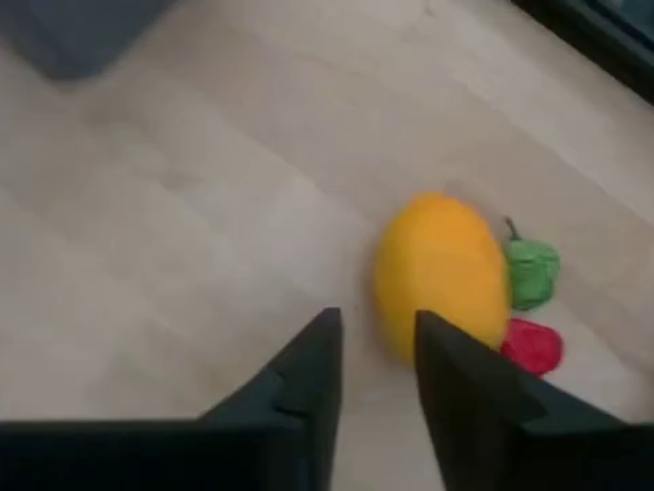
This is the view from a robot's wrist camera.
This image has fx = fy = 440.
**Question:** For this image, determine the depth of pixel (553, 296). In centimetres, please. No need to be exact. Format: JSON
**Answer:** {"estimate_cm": 22}

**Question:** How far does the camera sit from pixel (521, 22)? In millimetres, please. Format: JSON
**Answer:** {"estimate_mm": 248}

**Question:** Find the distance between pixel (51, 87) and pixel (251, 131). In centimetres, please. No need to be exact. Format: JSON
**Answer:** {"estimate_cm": 10}

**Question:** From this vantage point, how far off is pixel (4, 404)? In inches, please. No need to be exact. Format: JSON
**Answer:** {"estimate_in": 8}

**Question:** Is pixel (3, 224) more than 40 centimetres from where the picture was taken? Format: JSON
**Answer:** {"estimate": false}

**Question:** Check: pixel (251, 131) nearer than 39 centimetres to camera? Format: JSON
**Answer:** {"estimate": true}

